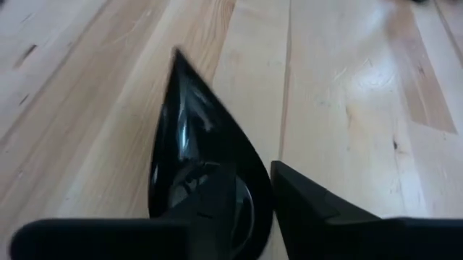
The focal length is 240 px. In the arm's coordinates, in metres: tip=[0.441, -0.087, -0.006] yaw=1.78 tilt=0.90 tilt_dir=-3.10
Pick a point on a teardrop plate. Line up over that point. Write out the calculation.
Teardrop plate: at (192, 156)
Where the gripper would land: (253, 175)
Error right in the picture ≈ -0.029 m
Error up in the picture ≈ 0.003 m
Picture right, in the arm's axes = (cos(yaw), sin(yaw)) = (cos(1.78), sin(1.78)) = (-0.208, 0.978)
Picture up, in the arm's axes = (-sin(yaw), cos(yaw)) = (-0.978, -0.208)
Move = error right × picture right + error up × picture up = -0.029 × (-0.208, 0.978) + 0.003 × (-0.978, -0.208) = (0.003, -0.029) m
New position = tip + move = (0.441, -0.087) + (0.003, -0.029) = (0.444, -0.116) m
Length of the move = √(0.003² + (-0.029)²) = 0.029 m
Lined up before the move (within 0.02 m)? 0.029 ≥ 0.02, so no
